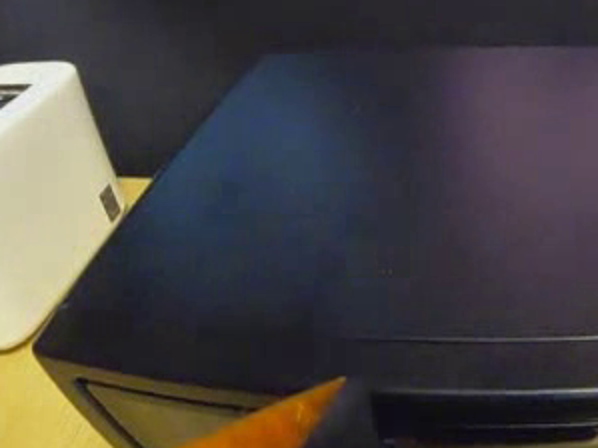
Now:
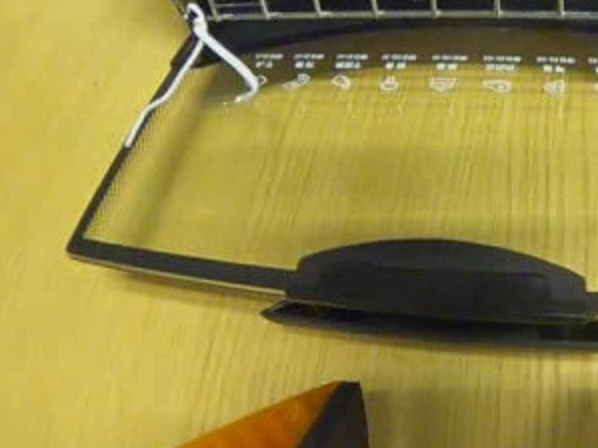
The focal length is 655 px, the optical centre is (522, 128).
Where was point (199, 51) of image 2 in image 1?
out of view
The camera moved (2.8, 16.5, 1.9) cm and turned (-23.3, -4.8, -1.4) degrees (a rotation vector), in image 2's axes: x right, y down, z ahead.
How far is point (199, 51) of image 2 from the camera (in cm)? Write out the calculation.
Same point in image 1: out of view, so can't triangulate
Estimated depth: about 26.5 cm
